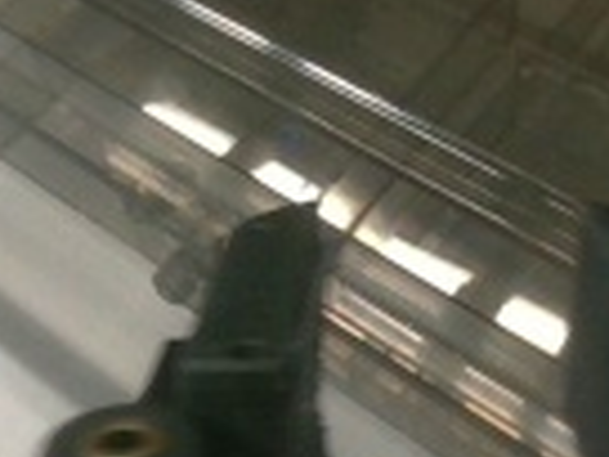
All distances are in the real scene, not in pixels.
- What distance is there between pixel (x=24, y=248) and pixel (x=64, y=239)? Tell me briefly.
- The distance is about 1.1 cm.
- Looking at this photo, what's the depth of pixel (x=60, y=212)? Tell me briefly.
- Depth: 28.2 cm.
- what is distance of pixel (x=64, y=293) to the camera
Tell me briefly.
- About 26.8 cm.
